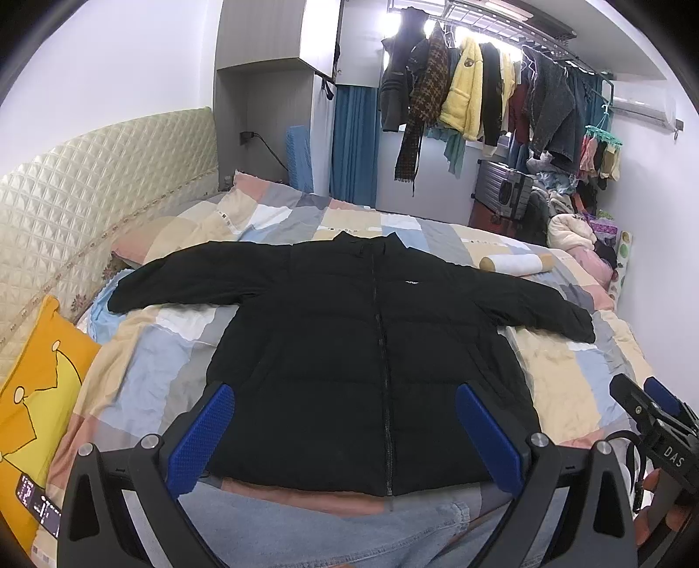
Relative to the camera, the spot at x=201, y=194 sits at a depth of 109.6 centimeters.
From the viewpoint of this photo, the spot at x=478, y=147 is 198.0 centimeters away.
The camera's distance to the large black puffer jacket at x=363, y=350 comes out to 46.9 centimeters.
